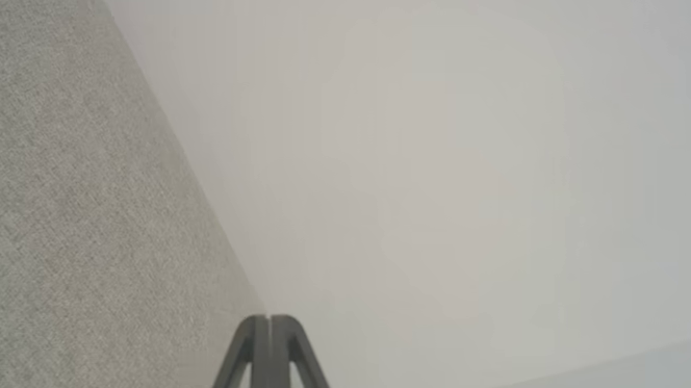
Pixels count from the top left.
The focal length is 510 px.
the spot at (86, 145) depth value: 0.27 m
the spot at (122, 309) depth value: 0.24 m
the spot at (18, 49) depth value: 0.24 m
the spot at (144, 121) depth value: 0.36 m
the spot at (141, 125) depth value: 0.35 m
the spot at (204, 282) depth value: 0.35 m
